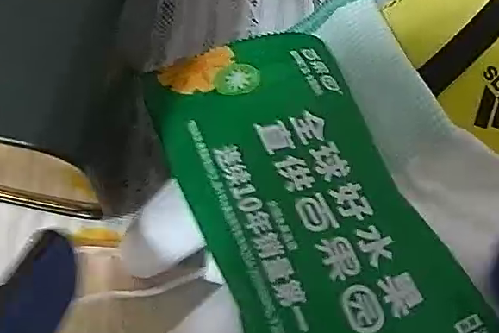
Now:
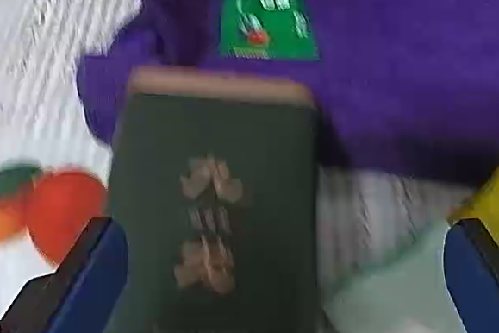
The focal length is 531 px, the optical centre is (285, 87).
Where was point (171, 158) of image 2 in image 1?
out of view
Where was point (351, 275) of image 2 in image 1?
hidden
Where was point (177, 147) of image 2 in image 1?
out of view
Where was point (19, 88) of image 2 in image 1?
out of view
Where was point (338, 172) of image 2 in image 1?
out of view
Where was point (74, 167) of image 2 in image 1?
out of view
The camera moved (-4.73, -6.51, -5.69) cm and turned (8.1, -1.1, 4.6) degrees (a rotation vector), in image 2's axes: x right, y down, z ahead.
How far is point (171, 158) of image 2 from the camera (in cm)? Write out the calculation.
Same point in image 1: out of view, so can't triangulate
Depth ≈ 18.9 cm
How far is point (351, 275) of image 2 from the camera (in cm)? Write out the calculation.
Same point in image 1: hidden, so can't triangulate
Depth ≈ 23.5 cm
